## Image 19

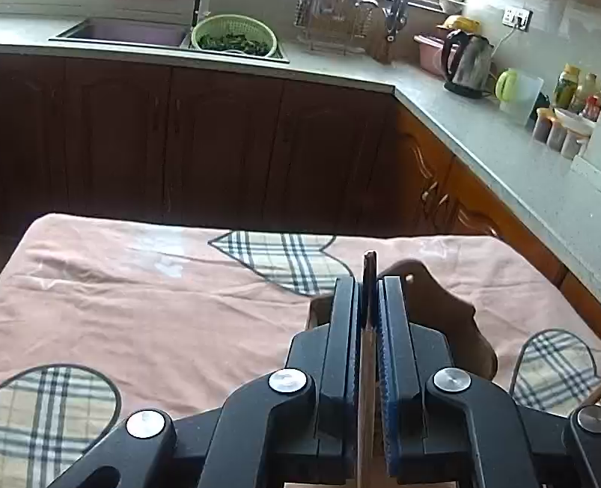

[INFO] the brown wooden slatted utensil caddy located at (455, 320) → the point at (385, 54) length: 5.9 ft
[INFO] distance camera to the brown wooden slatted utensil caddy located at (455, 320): 1.3 ft
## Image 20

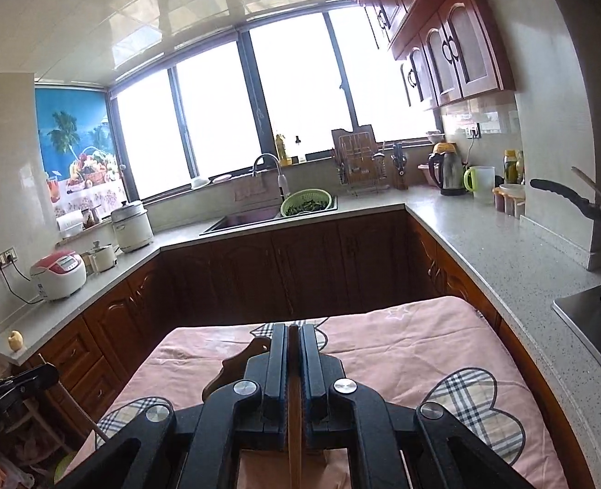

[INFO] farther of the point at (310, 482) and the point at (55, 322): the point at (55, 322)
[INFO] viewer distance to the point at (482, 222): 2.8 ft
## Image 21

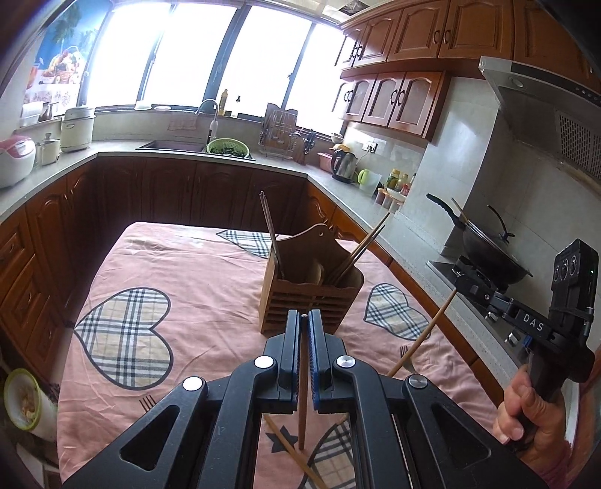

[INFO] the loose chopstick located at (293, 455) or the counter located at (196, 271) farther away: the counter
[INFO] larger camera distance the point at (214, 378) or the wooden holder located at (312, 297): the wooden holder located at (312, 297)
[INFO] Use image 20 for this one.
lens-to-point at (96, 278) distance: 3.8 ft
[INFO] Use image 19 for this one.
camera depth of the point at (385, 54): 6.3 ft
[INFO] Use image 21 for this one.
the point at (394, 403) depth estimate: 0.2 ft
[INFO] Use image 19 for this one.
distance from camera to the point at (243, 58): 4.8 ft
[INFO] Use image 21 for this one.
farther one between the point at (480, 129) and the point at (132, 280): the point at (480, 129)
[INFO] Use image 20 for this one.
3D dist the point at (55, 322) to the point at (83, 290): 1.0 ft
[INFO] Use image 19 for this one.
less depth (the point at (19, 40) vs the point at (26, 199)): the point at (19, 40)
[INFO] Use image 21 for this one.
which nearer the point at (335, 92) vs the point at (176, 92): the point at (176, 92)
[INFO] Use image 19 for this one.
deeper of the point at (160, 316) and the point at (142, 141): the point at (142, 141)
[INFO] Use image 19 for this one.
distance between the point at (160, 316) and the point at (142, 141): 3.7 ft
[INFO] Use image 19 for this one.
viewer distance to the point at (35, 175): 4.9 ft
